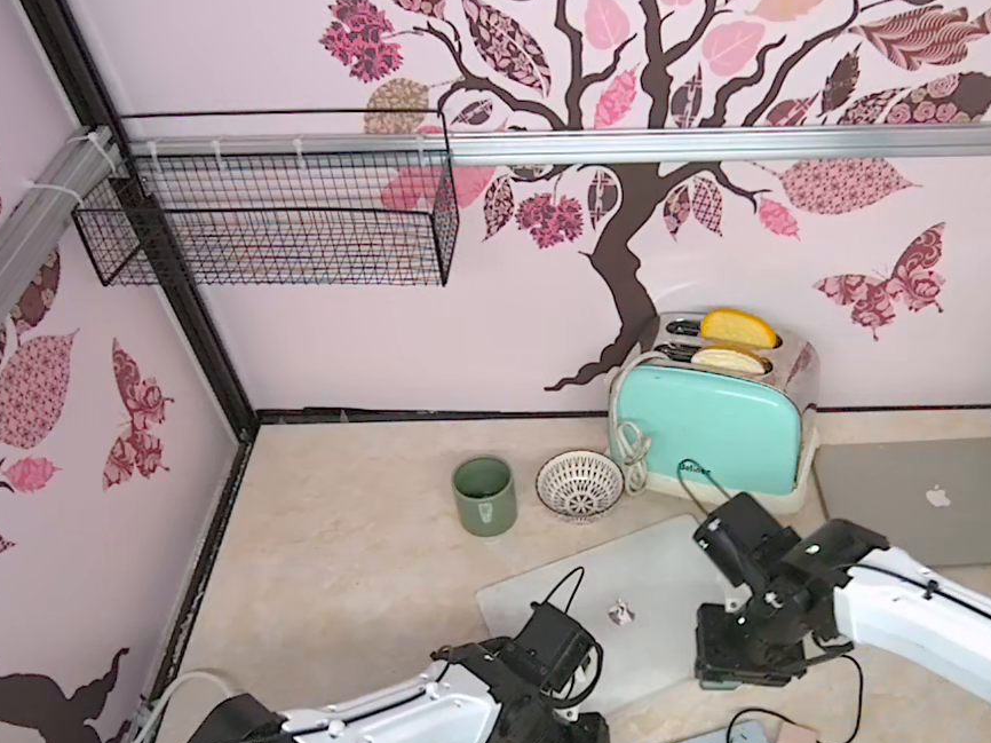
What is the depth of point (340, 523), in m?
1.113
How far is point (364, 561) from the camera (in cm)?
107.7
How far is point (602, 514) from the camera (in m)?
1.068
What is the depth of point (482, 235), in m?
1.064
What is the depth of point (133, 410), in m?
0.998
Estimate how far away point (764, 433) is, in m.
1.015
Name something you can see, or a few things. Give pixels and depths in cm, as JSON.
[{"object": "white patterned small bowl", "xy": [576, 483], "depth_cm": 113.2}, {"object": "green ceramic mug", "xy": [485, 485], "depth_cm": 108.5}, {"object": "white toaster cord", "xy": [631, 445], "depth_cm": 104.3}, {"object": "yellow bread slice", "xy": [728, 325], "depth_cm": 106.5}]
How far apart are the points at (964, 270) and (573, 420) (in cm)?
57.2
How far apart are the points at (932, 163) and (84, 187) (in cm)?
93.5
